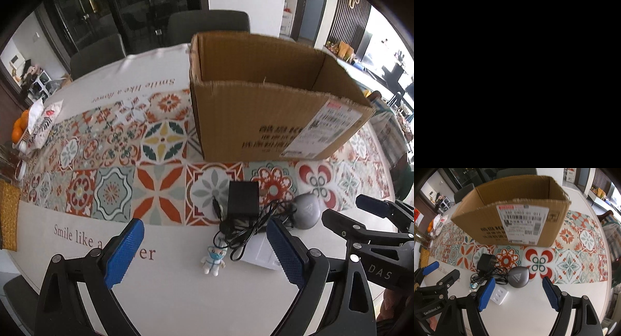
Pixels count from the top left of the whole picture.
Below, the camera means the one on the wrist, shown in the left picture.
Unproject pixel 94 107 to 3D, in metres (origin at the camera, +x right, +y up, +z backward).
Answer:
(-0.318, 0.197, -0.344)

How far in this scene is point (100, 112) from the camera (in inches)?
12.98

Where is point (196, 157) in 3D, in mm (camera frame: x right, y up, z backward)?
(-14, 30, -259)

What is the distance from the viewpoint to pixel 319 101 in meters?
0.111

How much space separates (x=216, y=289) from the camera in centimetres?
18.5

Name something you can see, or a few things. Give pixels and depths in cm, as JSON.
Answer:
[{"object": "white table", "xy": [181, 297], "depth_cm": 18.3}]

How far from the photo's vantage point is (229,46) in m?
0.181

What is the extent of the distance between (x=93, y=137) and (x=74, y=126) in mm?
135

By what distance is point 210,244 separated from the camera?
21.0 centimetres

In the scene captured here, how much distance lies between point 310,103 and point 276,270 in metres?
0.221

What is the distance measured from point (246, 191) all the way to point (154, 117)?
230mm

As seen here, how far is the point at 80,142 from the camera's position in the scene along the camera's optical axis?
300 millimetres

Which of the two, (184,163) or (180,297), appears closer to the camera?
(180,297)

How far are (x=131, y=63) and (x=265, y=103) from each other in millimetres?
548

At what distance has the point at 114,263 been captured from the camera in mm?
65

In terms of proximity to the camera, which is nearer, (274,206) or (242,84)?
(242,84)

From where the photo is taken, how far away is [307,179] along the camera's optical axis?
0.232 metres

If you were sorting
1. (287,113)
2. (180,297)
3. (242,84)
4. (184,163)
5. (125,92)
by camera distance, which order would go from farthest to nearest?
(125,92), (184,163), (180,297), (287,113), (242,84)
